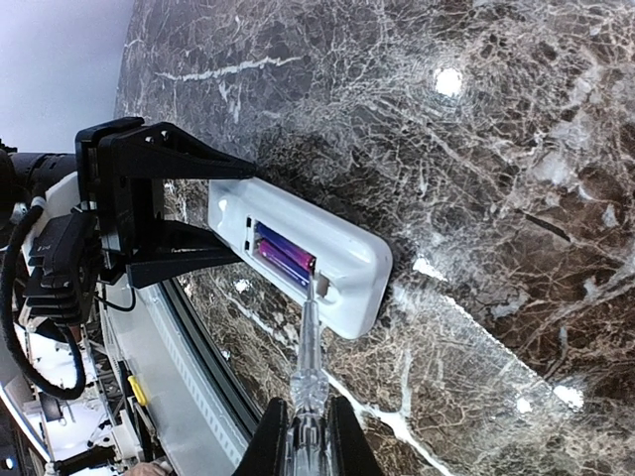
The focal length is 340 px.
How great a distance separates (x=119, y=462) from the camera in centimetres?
76.2

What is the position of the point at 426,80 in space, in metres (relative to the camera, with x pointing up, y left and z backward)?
(0.062, -0.046, -0.118)

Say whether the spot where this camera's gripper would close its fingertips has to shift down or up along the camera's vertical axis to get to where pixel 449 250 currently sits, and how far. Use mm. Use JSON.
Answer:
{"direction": "up", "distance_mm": 48}

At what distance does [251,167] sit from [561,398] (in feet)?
0.610

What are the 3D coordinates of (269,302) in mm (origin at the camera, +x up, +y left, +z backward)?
(-41, 25, -215)

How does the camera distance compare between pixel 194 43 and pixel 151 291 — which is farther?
pixel 151 291

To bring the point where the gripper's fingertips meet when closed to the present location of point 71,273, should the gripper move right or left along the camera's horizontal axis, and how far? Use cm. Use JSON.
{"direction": "left", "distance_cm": 9.2}

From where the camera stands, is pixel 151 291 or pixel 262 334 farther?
pixel 151 291

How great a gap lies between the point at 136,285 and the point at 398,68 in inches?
7.48

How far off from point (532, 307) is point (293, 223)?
0.108m

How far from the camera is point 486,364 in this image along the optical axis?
0.367ft

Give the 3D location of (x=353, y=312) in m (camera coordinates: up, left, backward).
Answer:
(-0.031, -0.019, -0.142)

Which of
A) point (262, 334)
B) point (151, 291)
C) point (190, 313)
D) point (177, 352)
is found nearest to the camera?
point (262, 334)

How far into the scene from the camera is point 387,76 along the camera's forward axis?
130mm

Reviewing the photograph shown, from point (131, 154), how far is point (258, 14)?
124 millimetres

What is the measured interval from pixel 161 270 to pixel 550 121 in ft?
0.687

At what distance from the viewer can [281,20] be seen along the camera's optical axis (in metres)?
0.175

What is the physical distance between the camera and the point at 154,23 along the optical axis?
1.179 feet

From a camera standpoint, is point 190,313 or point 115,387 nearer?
point 190,313

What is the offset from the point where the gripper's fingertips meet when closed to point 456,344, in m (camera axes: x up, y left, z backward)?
(0.010, -0.059, -0.028)

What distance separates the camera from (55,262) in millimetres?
106

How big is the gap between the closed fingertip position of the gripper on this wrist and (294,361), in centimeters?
11.3

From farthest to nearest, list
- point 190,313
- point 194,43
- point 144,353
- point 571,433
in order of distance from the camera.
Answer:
point 144,353 > point 190,313 > point 194,43 > point 571,433

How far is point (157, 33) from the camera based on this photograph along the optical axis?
0.349 metres

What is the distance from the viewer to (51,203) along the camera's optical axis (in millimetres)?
139

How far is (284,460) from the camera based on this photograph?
0.060 meters

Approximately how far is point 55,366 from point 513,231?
4.140 metres
